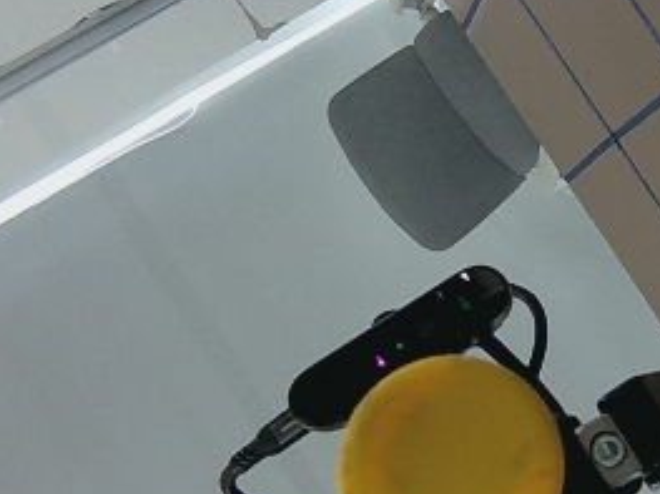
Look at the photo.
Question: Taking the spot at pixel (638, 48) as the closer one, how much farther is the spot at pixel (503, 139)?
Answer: 1.176 m

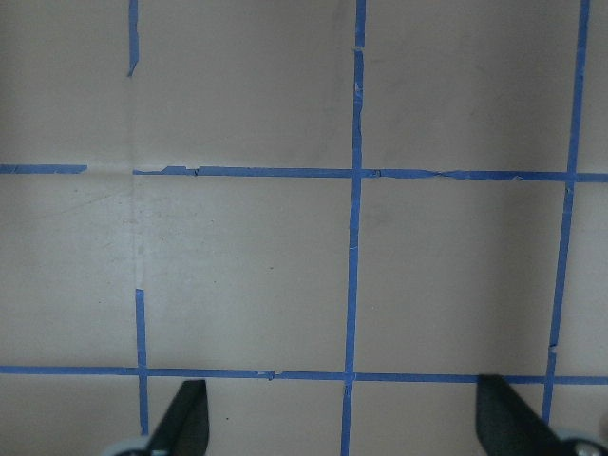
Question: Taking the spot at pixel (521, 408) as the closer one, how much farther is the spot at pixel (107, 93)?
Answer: 0.364 m

